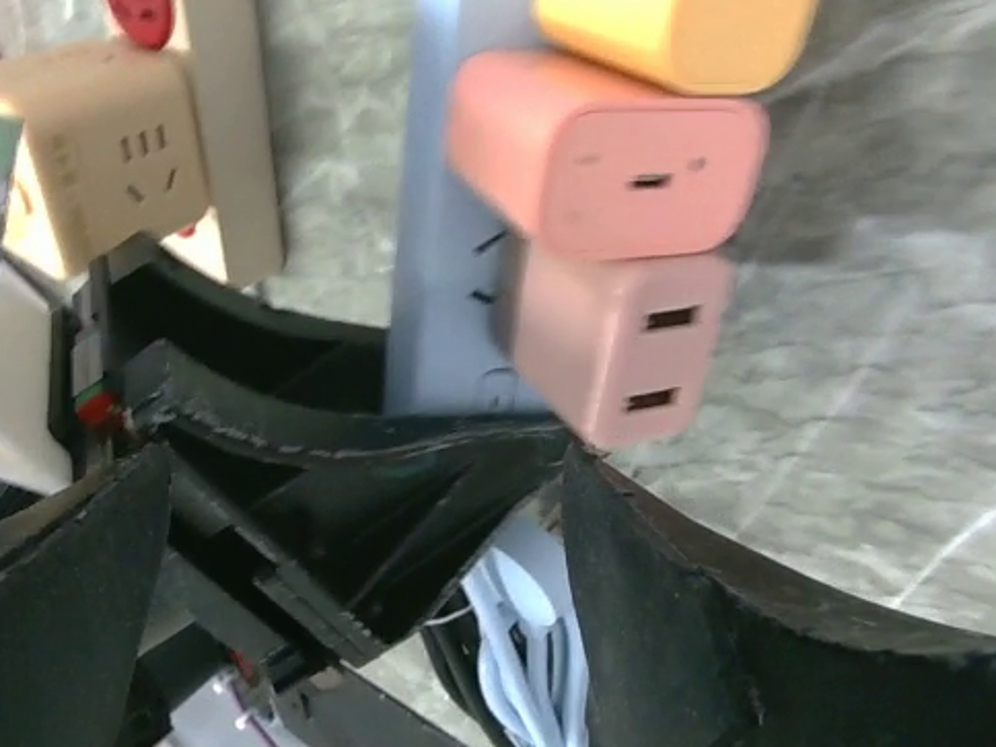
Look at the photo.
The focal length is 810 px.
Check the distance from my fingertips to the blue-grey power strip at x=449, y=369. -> It measures 0.053 m.
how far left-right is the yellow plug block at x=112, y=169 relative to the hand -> From here, 0.080 m to the left.
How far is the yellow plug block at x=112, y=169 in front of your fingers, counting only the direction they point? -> 0.119 m.
